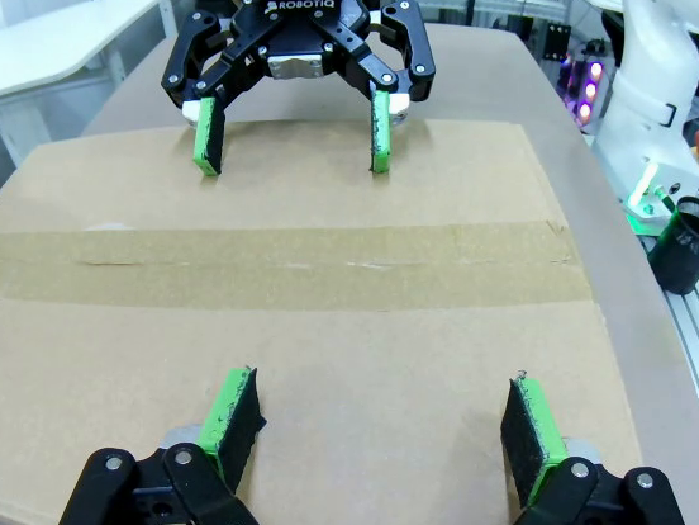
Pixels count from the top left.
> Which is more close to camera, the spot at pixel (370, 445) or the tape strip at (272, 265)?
The spot at pixel (370, 445).
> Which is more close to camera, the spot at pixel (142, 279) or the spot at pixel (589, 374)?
The spot at pixel (589, 374).
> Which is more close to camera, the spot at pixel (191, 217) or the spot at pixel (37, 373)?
The spot at pixel (37, 373).
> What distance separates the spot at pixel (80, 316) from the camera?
0.174 metres.
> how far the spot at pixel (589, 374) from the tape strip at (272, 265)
0.136 metres.
